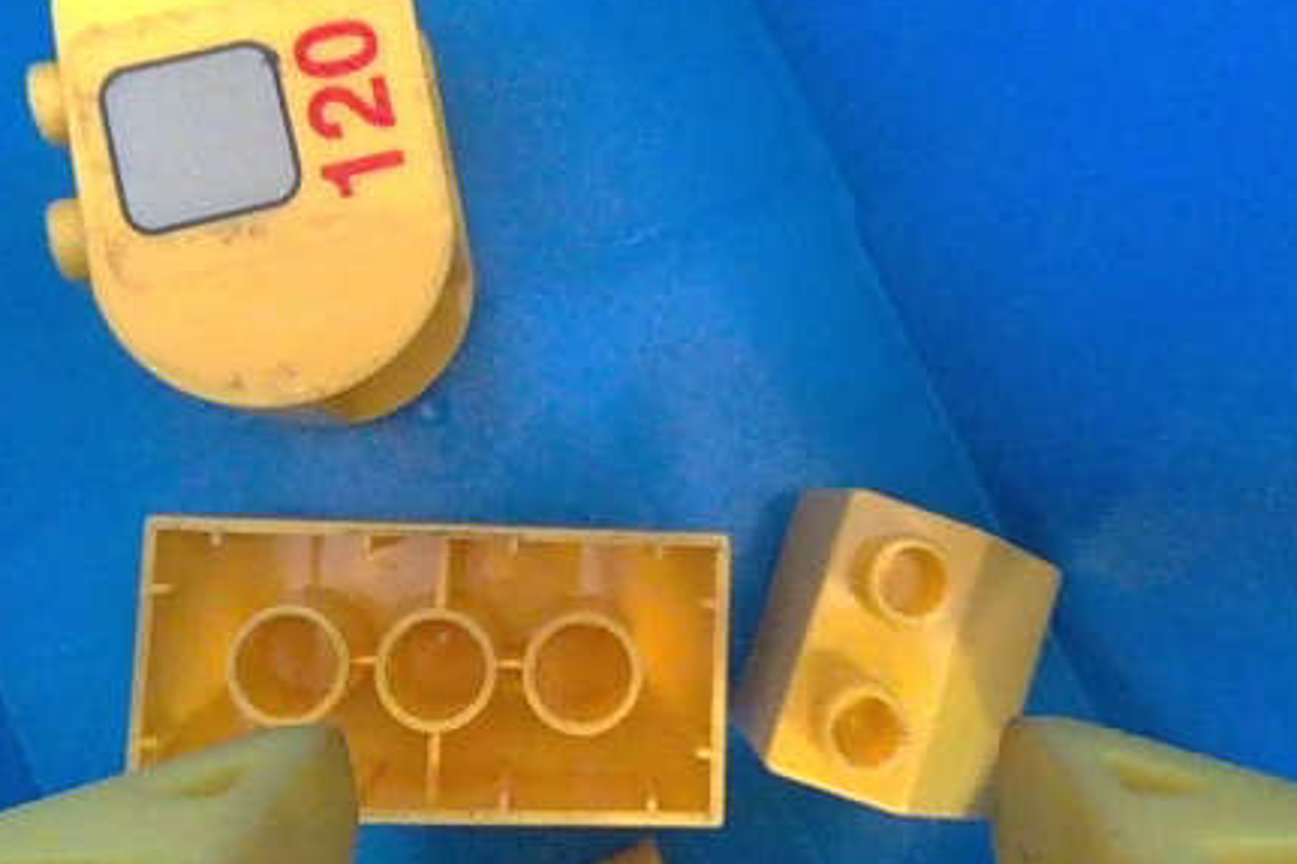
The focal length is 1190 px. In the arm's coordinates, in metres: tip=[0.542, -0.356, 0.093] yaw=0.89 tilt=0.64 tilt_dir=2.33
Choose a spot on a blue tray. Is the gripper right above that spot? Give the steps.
Blue tray: pixel (1120, 73)
Where the gripper would land: (636, 723)
Offset right in the image ≈ 0.037 m
Offset up in the image ≈ 0.057 m
Image right, in the arm's axes = (cos(yaw), sin(yaw)) = (cos(0.89), sin(0.89)) = (0.629, 0.777)
Image up, in the arm's axes = (-sin(yaw), cos(yaw)) = (-0.777, 0.629)
Move = offset right × image right + offset up × image up = 0.037 × (0.629, 0.777) + 0.057 × (-0.777, 0.629) = (-0.021, 0.065) m
New position = tip + move = (0.542, -0.356) + (-0.021, 0.065) = (0.521, -0.291) m
Length of the move = √((-0.021)² + 0.065²) = 0.068 m
Lined up (within 0.02 m)? 0.068 ≥ 0.02, so no
